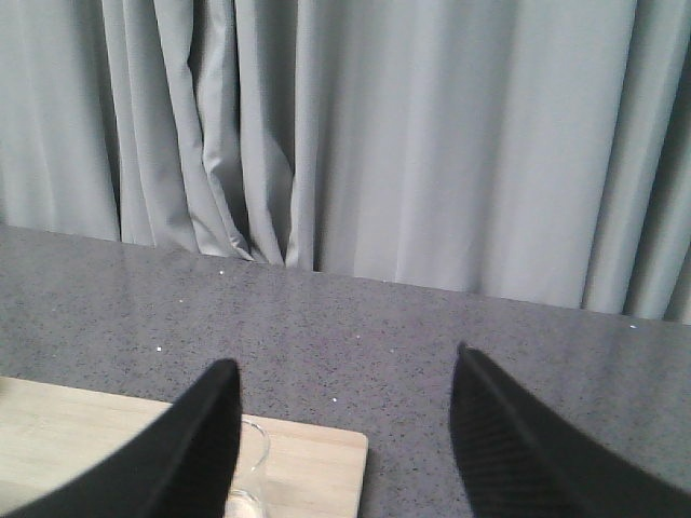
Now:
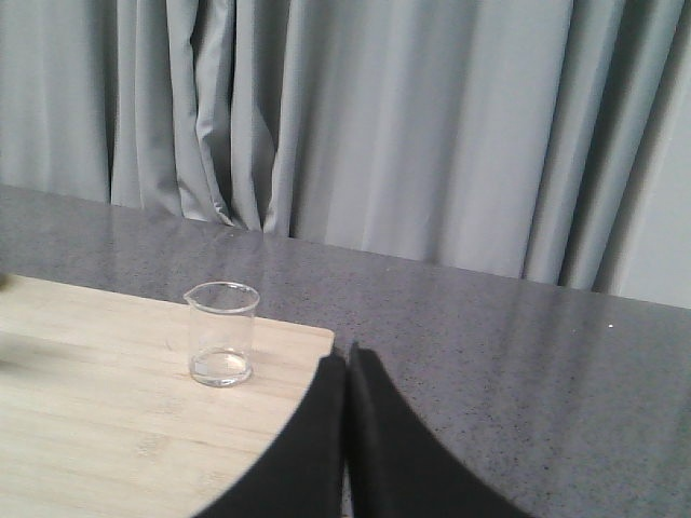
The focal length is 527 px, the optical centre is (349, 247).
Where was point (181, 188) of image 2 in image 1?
[194, 221]
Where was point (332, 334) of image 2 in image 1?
[365, 440]
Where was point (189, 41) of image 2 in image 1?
[187, 64]
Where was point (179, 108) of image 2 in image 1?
[184, 138]
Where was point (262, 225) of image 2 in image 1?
[284, 258]
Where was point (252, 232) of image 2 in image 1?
[273, 268]
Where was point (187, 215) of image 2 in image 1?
[203, 250]
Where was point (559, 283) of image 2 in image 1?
[625, 311]
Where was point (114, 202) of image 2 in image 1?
[125, 239]
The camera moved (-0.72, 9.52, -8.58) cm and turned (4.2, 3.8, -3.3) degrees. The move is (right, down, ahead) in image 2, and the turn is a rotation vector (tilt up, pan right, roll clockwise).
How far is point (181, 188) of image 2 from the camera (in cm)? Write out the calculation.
Match in image 1: (194, 221)
Lens distortion: small
Without the rotation = (194, 221) rotated by (-4.2, -3.8, 3.3) degrees = (156, 249)
Disparity in y = 249 − 188 = 61 px
Pixels from centre = 249 − 247 = 2 px
Depth = (focal length × move down − pixels from centre × move ahead) ÷ disparity = (527 × 9.52 − 2 × (-8.58)) ÷ 61 = (5017.04 − (-17.16)) ÷ 61 = 5034.2 ÷ 61 = 82.5 cm
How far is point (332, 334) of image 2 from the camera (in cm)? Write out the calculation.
Match in image 1: (365, 440)
Lens distortion: small
Without the rotation = (365, 440) rotated by (-4.2, -3.8, 3.3) degrees = (317, 485)
Disparity in y = 485 − 334 = 151 px
Pixels from centre = 485 − 247 = 238 px
Depth = (focal length × move down − pixels from centre × move ahead) ÷ disparity = (527 × 9.52 − 238 × (-8.58)) ÷ 151 = (5017.04 − (-2042.04)) ÷ 151 = 7059.08 ÷ 151 = 46.7 cm
